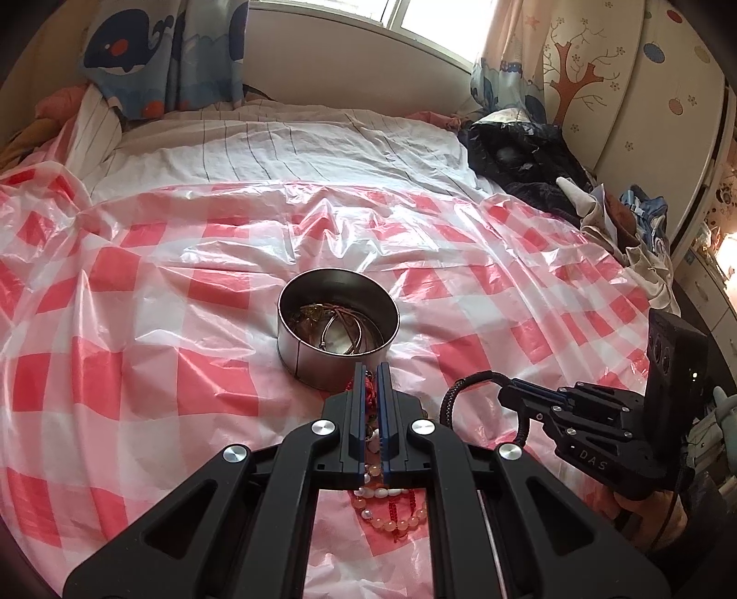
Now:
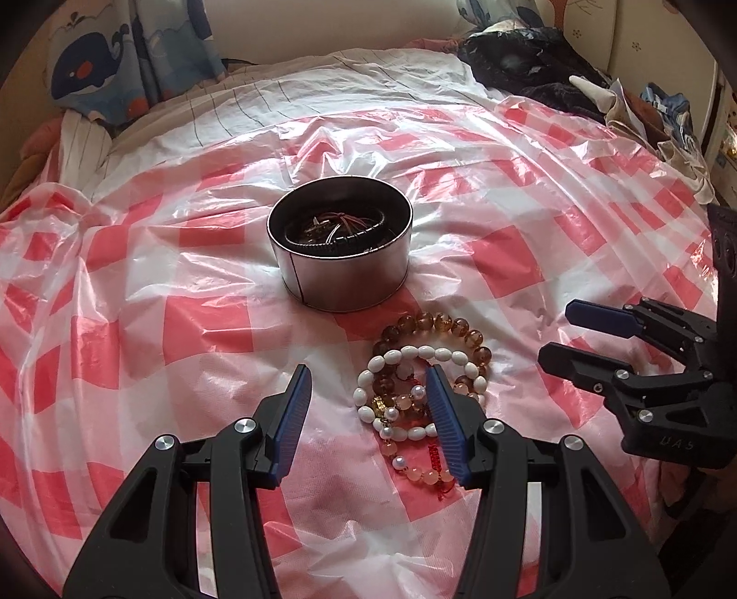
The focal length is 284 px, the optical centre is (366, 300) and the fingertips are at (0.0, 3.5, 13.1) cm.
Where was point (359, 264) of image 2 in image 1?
[351, 360]
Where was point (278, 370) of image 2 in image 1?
[276, 434]
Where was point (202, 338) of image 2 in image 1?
[216, 399]
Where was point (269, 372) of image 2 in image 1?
[269, 435]
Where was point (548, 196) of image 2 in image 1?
[510, 306]
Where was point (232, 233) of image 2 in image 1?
[238, 297]
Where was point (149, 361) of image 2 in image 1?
[158, 406]
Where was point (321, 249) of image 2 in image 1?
[320, 339]
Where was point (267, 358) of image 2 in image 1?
[268, 423]
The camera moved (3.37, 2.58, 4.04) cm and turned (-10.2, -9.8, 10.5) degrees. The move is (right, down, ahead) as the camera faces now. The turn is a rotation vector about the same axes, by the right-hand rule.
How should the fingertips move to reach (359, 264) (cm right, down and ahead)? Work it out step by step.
In image 1: (351, 360)
Lens distortion: small
With the camera's turn undone = (351, 360) rotated by (10.2, 9.8, -10.5) degrees = (406, 306)
Parallax in x = 406 - 359 = 47 px
Pixels from centre = 406 - 366 = 40 px
Depth = (focal length * move right - pixels from centre * move ahead) / parallax = (284 * 3.37 - 40 * 4.04) / 47 = (957.08 - 161.6) / 47 = 795.48 / 47 = 16.9 cm
Right of the camera = (x - centre x) * depth / focal length = (359 - 366) * 16.9 / 284 = -0.4 cm
Down from the camera = (y - centre y) * depth / focal length = (264 - 300) * 16.9 / 284 = -2.1 cm
Offset = (right, down, depth) - fingertips = (-0.4, -2.1, 16.9) - (0.0, 3.5, 13.1) = (-0.4, -5.6, 3.8) cm
Between the fingers? no
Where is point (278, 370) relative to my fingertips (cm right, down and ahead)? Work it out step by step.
In image 1: (276, 434)
Lens distortion: significant, but it mostly cancels in the depth
With the camera's turn undone = (276, 434) rotated by (10.2, 9.8, -10.5) degrees = (350, 382)
Parallax in x = 350 - 278 = 72 px
Pixels from centre = 350 - 366 = -16 px
Depth = (focal length * move right - pixels from centre * move ahead) / parallax = (284 * 3.37 - (-16) * 4.04) / 72 = (957.08 - (-64.64)) / 72 = 1021.72 / 72 = 14.2 cm
Right of the camera: about -4.6 cm
Down from the camera: about 3.7 cm
Offset = (right, down, depth) - fingertips = (-4.6, 3.7, 14.2) - (0.0, 3.5, 13.1) = (-4.6, 0.2, 1.1) cm
Between the fingers? maybe
